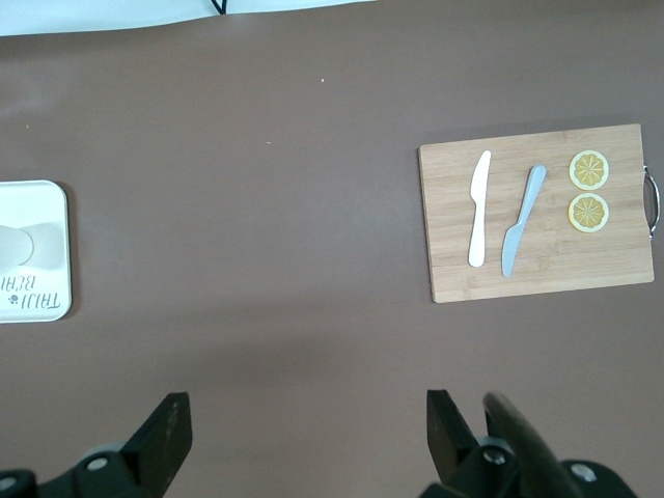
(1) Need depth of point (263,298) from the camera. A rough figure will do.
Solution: I'd estimate 62 centimetres.
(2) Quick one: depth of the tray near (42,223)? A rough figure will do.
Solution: That's 63 centimetres.
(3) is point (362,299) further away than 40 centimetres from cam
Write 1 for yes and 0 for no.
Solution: 1
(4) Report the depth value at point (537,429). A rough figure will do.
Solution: Around 61 centimetres.
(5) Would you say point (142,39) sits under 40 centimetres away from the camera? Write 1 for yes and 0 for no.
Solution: 0
